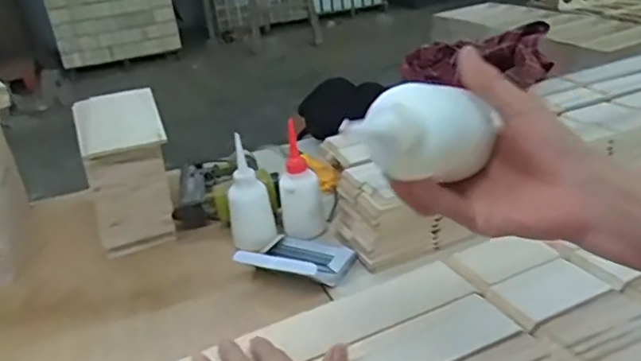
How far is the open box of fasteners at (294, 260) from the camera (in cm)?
76.2
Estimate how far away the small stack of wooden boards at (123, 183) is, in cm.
90.7
